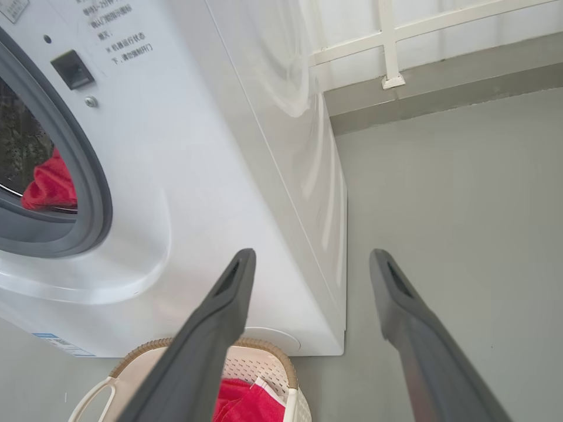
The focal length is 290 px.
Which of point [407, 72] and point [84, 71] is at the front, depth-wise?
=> point [84, 71]
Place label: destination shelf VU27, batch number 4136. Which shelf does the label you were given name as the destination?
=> The label names shelf VU27 as the destination.
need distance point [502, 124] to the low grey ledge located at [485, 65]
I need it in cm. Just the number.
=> 29.8
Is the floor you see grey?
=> Yes, the floor is grey.
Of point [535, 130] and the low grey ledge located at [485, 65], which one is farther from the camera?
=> low grey ledge located at [485, 65]
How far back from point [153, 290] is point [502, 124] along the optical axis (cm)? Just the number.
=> 40.5
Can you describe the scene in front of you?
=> A white front-loading washing machine stands on a plain grey floor, with red fabric visible in its round opening. A light-coloured basket with more red fabric sits in front of it, partly hidden by my gripper. A pale railing runs along a low ledge at the back.
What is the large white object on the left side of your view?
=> It is a front-loading washing machine.
